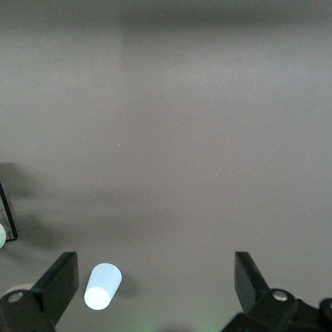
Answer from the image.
**Question:** Can you tell how far the spot at pixel column 217, row 252 is from the camera? Use inches. Roughly is fine.
**Answer:** 25 inches

**Question:** Tell me how far it is between the spot at pixel column 132, row 284 and the light blue cup at column 103, row 286. Use inches. Roughly is fine.
**Answer:** 4 inches

**Question:** How far does the light blue cup at column 103, row 286 lie from the point of view of this shot? Use inches. Roughly is fine.
**Answer:** 23 inches

**Question:** i need the depth for the spot at pixel column 304, row 73
Use inches. Roughly is fine.
**Answer:** 22 inches

